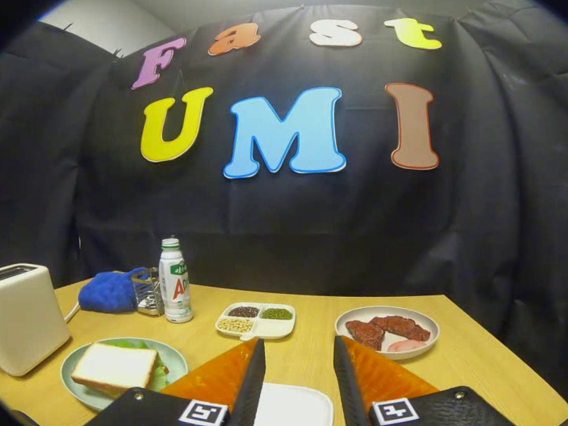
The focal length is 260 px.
### Which of these two is further from the camera: the spot at pixel (280, 316), the spot at pixel (188, 265)? Answer in a sentence.
Looking at the spot at pixel (280, 316) and the spot at pixel (188, 265), the one further back is the spot at pixel (188, 265).

### Which of these two is further from the camera: the spot at pixel (369, 154), the spot at pixel (183, 61)? Answer in a sentence.
Looking at the spot at pixel (369, 154) and the spot at pixel (183, 61), the one further back is the spot at pixel (183, 61).

### What distance is the spot at pixel (252, 245) from the camera at? Answer in inches. Answer in a sentence.
The photo places the spot at pixel (252, 245) at a depth of 28.5 inches.

### Give the 3D distance separating the spot at pixel (188, 265) and the spot at pixel (369, 154). Answer in inches. Answer in a sentence.
The estimated distance from the spot at pixel (369, 154) to the spot at pixel (188, 265) is 26.3 inches.

